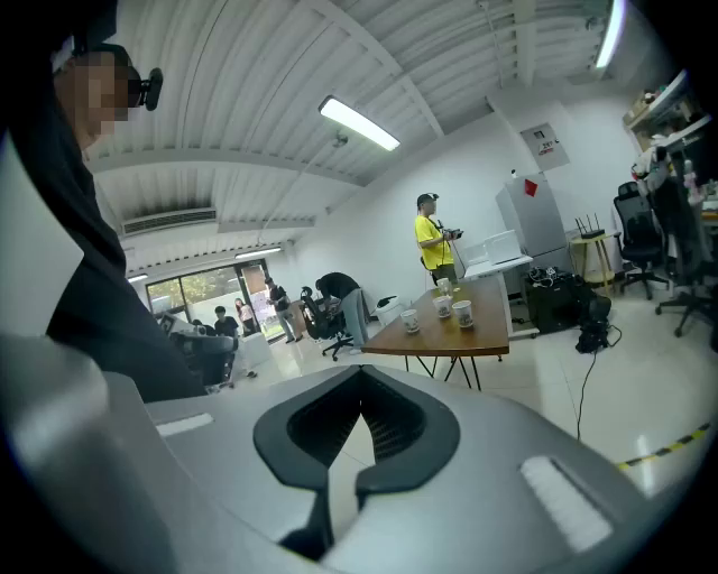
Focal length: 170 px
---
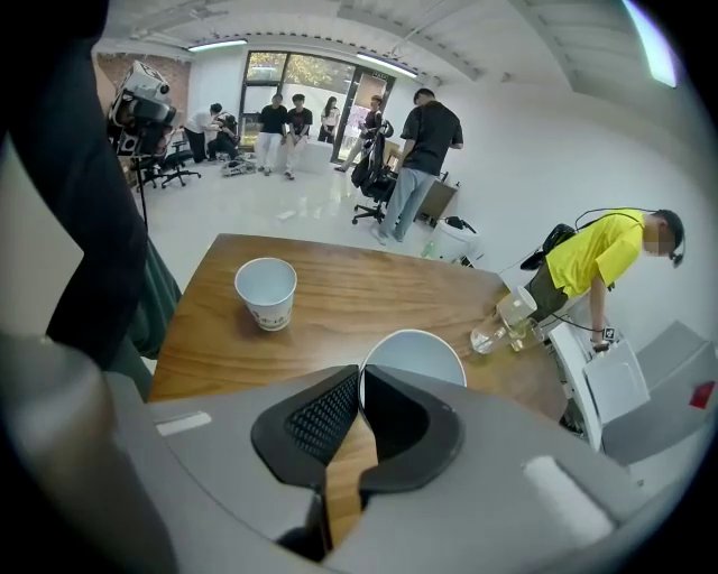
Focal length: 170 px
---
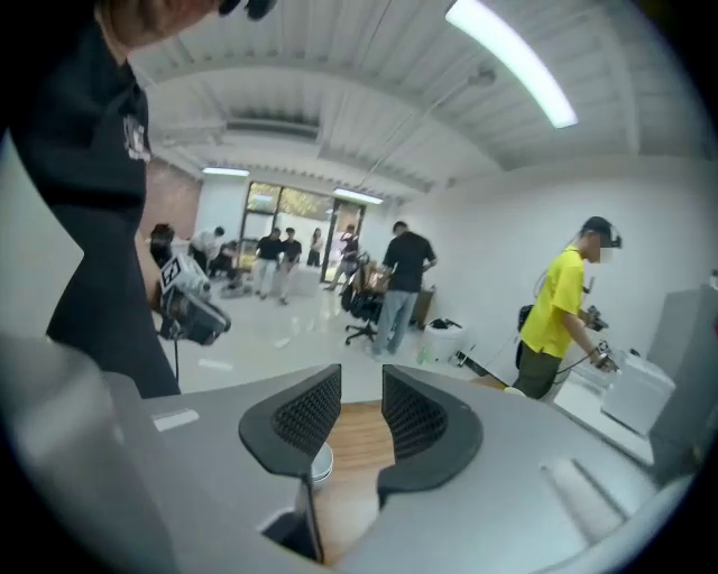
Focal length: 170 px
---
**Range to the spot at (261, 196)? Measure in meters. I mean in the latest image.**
Around 4.26 m.

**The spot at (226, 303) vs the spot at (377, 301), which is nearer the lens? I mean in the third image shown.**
The spot at (377, 301) is nearer.

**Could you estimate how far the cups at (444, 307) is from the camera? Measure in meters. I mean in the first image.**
That's 0.76 m.

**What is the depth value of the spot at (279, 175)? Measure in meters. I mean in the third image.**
Looks like 4.02 m.

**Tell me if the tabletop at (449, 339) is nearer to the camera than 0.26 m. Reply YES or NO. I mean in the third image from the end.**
NO

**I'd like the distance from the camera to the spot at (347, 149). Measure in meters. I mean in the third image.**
That's 2.68 m.

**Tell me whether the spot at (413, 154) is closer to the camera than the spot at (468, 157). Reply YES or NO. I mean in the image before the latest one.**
YES

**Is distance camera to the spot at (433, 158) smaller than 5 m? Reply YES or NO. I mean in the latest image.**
YES

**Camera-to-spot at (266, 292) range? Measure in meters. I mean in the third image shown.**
About 3.13 m from the camera.

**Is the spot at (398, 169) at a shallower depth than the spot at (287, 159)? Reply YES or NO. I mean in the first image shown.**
NO

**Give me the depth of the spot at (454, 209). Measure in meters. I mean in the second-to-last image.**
Approximately 2.44 m.

